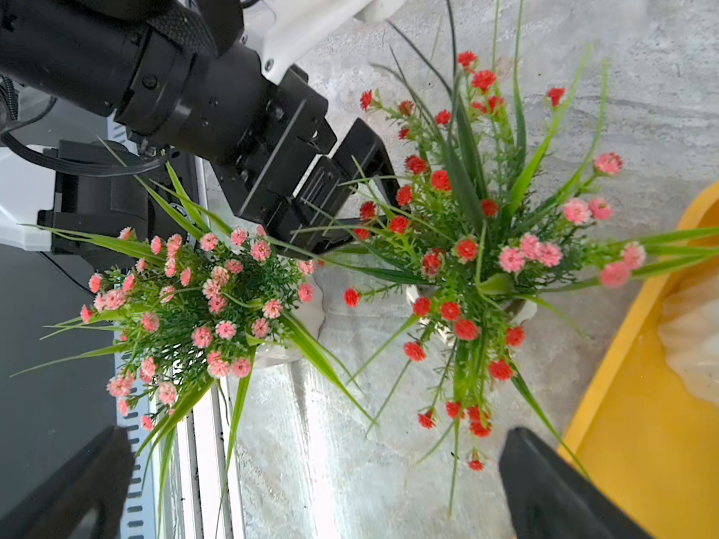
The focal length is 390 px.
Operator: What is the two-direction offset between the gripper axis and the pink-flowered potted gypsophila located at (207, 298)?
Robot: Left by 6.2cm, down by 3.8cm
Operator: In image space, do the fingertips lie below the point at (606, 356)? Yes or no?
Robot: Yes
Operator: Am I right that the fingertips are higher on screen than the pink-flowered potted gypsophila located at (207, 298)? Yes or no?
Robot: No
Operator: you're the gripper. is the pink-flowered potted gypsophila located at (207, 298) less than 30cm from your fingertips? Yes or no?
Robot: Yes
